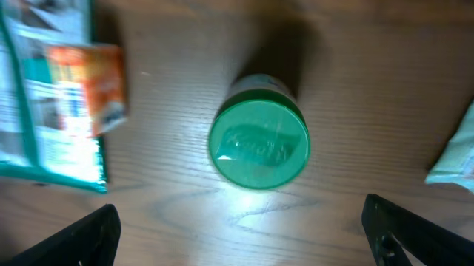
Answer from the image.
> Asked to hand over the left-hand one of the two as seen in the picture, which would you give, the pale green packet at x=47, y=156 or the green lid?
The pale green packet
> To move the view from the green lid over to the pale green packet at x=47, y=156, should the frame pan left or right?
Left
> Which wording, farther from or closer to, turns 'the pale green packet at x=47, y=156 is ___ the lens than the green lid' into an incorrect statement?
Closer to
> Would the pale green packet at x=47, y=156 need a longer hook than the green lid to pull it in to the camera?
Yes
